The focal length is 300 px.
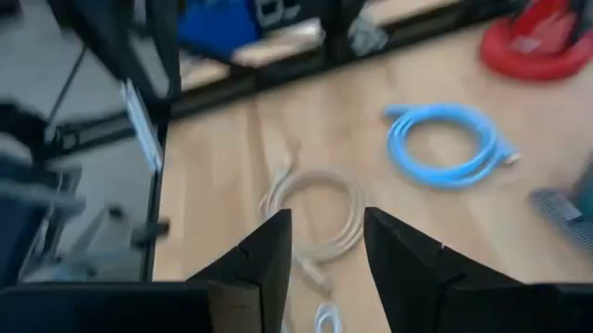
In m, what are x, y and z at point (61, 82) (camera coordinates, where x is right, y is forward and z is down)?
(-2.042, 2.557, -0.742)

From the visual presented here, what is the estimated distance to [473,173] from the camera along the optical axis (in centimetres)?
37.5

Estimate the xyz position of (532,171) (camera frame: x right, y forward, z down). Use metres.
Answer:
(0.290, 0.367, 0.004)

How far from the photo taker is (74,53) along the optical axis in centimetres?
282.0

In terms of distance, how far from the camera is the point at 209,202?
1.496 ft

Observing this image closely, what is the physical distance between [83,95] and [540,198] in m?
2.892

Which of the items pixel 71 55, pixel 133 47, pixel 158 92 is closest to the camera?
pixel 133 47

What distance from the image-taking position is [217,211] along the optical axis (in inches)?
17.45

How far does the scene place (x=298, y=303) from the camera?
343mm

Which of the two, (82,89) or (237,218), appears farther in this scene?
(82,89)

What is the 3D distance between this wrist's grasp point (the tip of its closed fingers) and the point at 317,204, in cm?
30.2

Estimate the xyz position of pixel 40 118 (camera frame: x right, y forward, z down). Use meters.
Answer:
(-0.486, 0.558, -0.094)

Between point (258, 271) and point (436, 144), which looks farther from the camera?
point (436, 144)

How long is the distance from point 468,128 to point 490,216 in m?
0.137

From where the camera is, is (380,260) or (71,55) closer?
(380,260)

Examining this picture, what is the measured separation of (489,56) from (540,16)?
77mm

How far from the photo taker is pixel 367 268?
0.348 m

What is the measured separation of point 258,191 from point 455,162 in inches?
10.90

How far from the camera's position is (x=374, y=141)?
0.447 m

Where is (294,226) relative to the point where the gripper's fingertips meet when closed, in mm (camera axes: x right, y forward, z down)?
(-16, 290, 58)

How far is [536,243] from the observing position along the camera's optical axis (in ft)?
1.055

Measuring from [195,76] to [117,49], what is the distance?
187mm

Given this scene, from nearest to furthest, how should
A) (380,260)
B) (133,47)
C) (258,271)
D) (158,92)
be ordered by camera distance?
(258,271) → (380,260) → (133,47) → (158,92)

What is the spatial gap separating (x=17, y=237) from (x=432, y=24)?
1.287 meters

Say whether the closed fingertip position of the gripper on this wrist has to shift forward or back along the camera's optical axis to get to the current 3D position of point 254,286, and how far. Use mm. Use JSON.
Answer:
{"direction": "back", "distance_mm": 54}

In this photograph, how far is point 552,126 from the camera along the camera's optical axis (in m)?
0.395

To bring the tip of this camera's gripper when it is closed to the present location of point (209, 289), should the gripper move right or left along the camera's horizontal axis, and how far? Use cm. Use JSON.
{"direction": "left", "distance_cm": 2.1}
